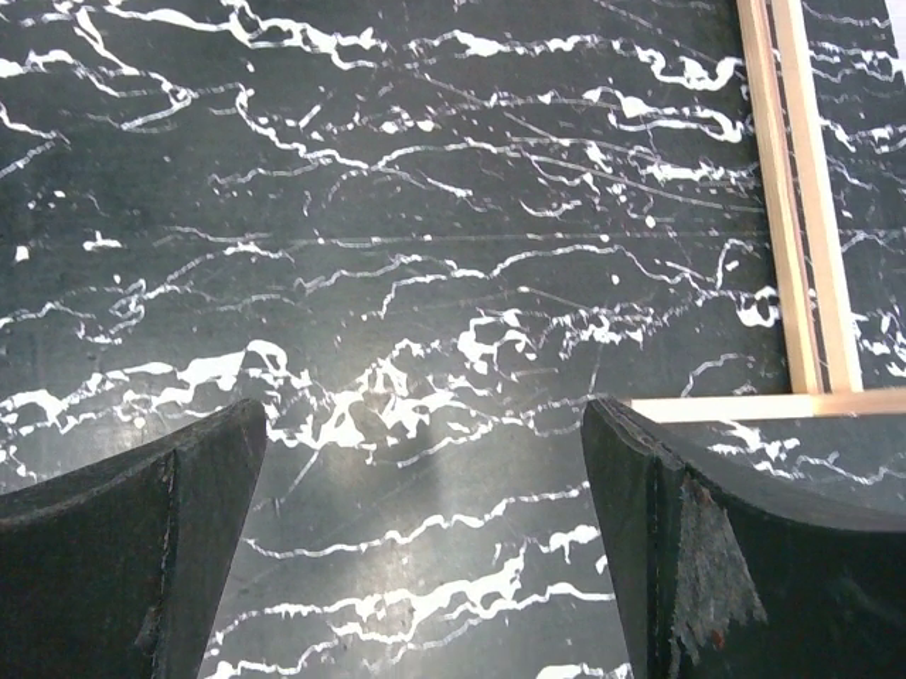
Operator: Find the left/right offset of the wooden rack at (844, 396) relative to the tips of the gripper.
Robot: Right by 23.4 centimetres
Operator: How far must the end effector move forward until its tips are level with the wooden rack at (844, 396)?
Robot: 9.2 centimetres
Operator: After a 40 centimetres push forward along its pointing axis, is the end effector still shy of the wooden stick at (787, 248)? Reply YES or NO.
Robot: NO
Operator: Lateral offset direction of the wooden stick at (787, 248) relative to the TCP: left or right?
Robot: Right
